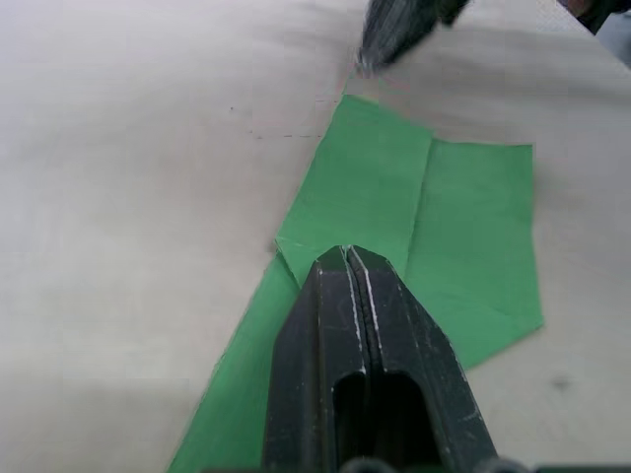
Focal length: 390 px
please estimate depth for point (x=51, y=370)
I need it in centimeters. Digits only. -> 8.4
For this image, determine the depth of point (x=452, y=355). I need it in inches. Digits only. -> 2.5
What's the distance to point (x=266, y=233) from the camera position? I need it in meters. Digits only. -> 0.113
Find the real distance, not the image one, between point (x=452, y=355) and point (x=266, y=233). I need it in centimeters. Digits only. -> 6.5
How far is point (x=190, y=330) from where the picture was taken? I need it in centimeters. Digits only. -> 9.2
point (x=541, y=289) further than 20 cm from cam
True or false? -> False.
